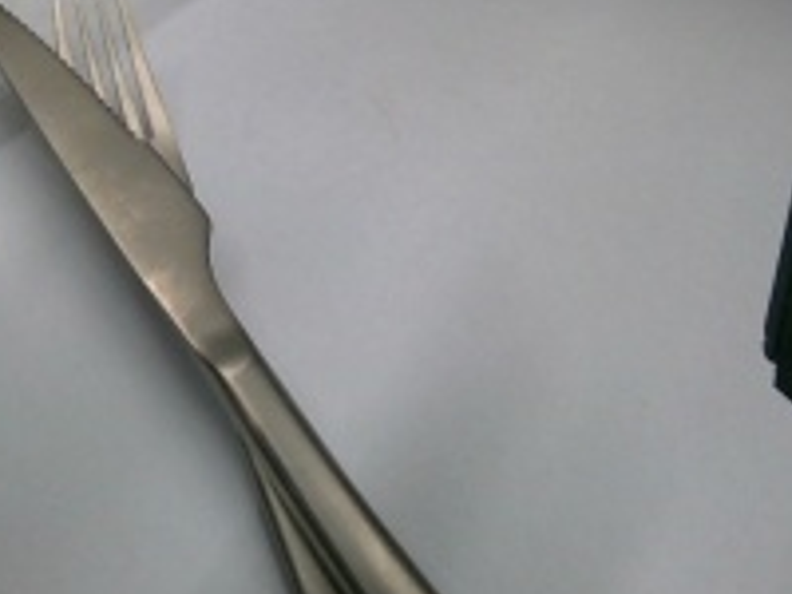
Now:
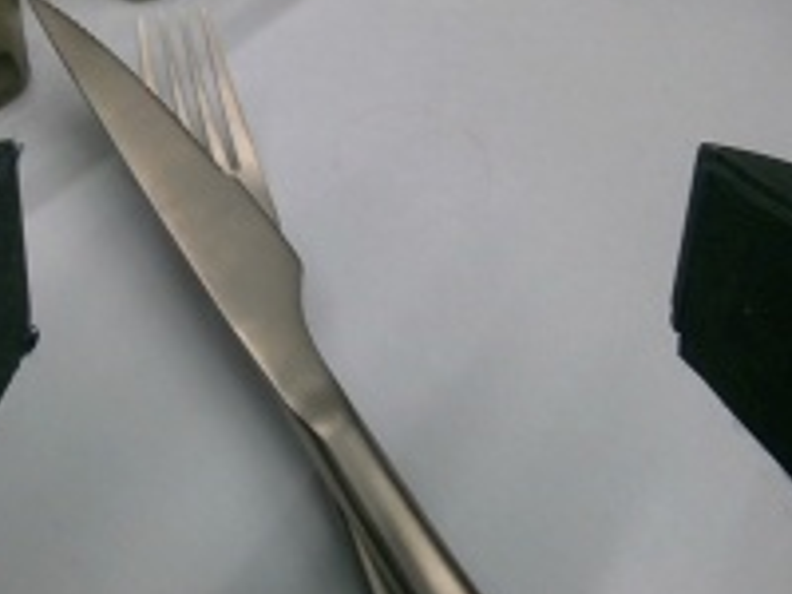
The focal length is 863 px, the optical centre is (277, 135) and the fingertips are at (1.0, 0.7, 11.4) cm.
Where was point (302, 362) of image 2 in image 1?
[206, 309]
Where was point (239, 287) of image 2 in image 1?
[149, 242]
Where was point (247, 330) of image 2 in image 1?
[157, 282]
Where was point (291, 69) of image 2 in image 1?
[206, 45]
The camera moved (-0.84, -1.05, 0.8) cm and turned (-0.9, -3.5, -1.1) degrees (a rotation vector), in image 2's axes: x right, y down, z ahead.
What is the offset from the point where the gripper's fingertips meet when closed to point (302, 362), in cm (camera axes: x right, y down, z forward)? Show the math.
In image 1: (206, 309)
Lens distortion: small
Without the rotation = (206, 309) rotated by (0.9, 3.5, 1.1) degrees = (256, 294)
Shift in y = 294 - 362 = -68 px
Pixels from centre = 294 - 135 = 159 px
Depth = (focal length * move down - pixels from centre * move ahead) / shift = (863 * (-1.05) - 159 * 0.8) / (-68) = (-906.15 - 127.2) / (-68) = -1033.35 / (-68) = 15.2 cm
Right of the camera = (x - centre x) * depth / focal length = (302 - 277) * 15.2 / 863 = 0.4 cm
Down from the camera = (y - centre y) * depth / focal length = (362 - 135) * 15.2 / 863 = 4.0 cm
Offset = (right, down, depth) - fingertips = (0.4, 4.0, 15.2) - (1.0, 0.7, 11.4) = (-0.6, 3.3, 3.8) cm
Between the fingers? no
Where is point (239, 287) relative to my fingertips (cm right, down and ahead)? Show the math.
In image 1: (149, 242)
Lens distortion: small
Without the rotation = (149, 242) rotated by (0.9, 3.5, 1.1) degrees = (201, 226)
Shift in y = 226 - 287 = -61 px
Pixels from centre = 226 - 135 = 91 px
Depth = (focal length * move down - pixels from centre * move ahead) / shift = (863 * (-1.05) - 91 * 0.8) / (-61) = (-906.15 - 72.8) / (-61) = -978.95 / (-61) = 16.0 cm
Right of the camera = (x - centre x) * depth / focal length = (239 - 277) * 16.0 / 863 = -0.7 cm
Down from the camera = (y - centre y) * depth / focal length = (287 - 135) * 16.0 / 863 = 2.8 cm
Offset = (right, down, depth) - fingertips = (-0.7, 2.8, 16.0) - (1.0, 0.7, 11.4) = (-1.7, 2.1, 4.6) cm
Between the fingers? no
